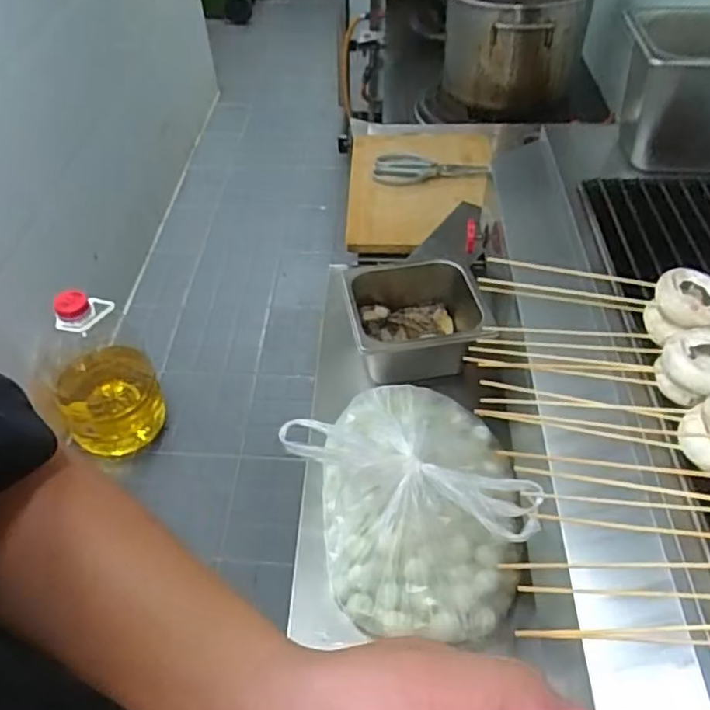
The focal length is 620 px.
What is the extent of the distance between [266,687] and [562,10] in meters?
1.240

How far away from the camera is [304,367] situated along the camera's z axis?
181.6 cm

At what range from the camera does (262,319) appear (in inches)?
78.29

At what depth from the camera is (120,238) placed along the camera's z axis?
6.159ft

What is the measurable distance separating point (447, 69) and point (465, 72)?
0.137 ft

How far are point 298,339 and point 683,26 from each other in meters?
1.356

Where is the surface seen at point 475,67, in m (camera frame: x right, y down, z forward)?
(0.221, -0.548, 1.201)

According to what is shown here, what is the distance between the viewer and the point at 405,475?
0.625 metres

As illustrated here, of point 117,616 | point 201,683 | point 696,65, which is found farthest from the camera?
point 696,65

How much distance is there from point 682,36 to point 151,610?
2.552 feet

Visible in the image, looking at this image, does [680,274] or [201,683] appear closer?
[201,683]

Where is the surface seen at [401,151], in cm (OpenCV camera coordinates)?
(7.7, -36.3, 111.3)

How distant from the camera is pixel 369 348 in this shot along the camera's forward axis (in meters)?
0.734

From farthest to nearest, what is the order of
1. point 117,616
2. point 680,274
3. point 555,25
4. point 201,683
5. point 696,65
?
1. point 555,25
2. point 696,65
3. point 680,274
4. point 117,616
5. point 201,683

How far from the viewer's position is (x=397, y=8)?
5.479ft

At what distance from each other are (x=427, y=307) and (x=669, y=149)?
33.0 cm

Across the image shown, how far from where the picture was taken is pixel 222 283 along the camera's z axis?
2182 millimetres

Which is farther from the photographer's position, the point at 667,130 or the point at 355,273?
the point at 355,273

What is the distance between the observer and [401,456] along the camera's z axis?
0.636m

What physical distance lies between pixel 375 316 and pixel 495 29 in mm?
664

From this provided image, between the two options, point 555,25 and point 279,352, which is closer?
point 555,25

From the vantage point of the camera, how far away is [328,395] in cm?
93.1

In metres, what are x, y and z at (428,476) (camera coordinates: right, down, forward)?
(0.068, 0.120, 0.611)
